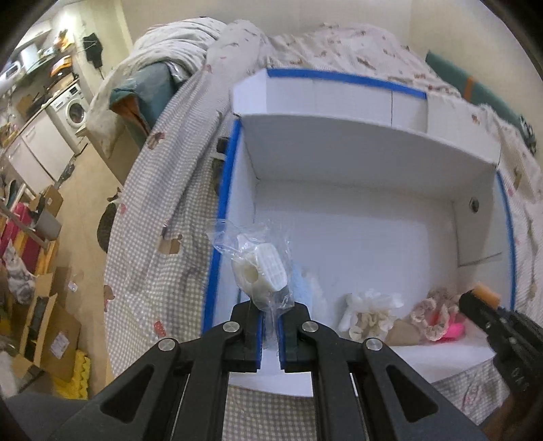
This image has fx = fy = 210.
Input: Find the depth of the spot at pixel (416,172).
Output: Maybe 20.7cm.
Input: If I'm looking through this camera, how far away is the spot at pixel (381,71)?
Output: 66.3cm.
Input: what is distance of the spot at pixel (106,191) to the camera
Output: The depth is 115.3cm.
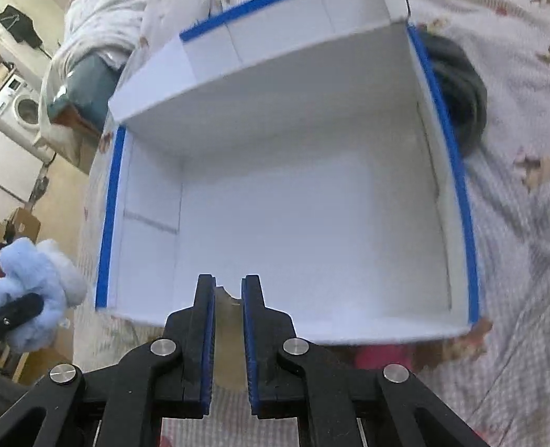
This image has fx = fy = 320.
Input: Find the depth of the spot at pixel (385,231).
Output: Maybe 30.3cm.
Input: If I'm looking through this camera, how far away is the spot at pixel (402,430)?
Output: 5.3cm.
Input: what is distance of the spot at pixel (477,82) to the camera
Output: The depth is 27.3cm.
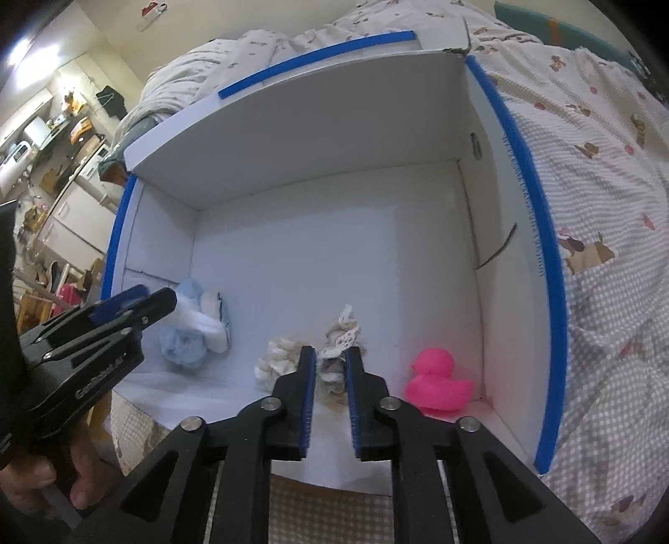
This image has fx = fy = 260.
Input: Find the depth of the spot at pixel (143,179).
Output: Maybe 21.7cm.
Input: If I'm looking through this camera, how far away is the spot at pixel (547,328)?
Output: 7.2cm.
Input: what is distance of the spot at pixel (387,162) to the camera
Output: The depth is 21.9cm.
